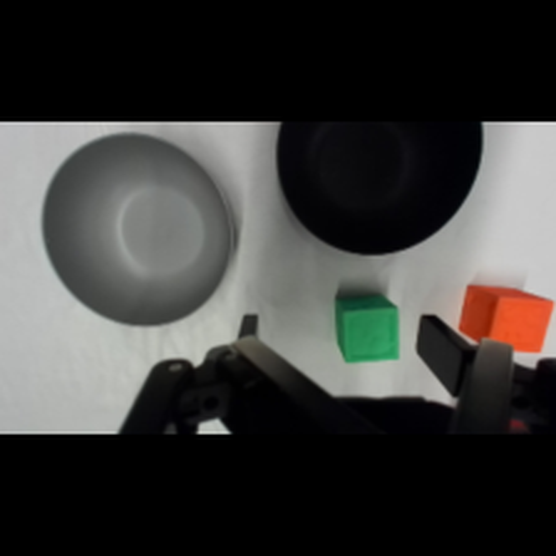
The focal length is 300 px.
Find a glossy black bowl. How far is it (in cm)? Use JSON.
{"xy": [378, 184], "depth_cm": 31.6}
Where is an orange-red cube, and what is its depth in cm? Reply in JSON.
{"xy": [507, 316], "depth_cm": 28.8}
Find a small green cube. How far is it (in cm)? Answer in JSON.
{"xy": [368, 326], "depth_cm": 29.8}
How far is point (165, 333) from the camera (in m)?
0.355
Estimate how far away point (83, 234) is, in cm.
30.3
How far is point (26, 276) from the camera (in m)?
0.344
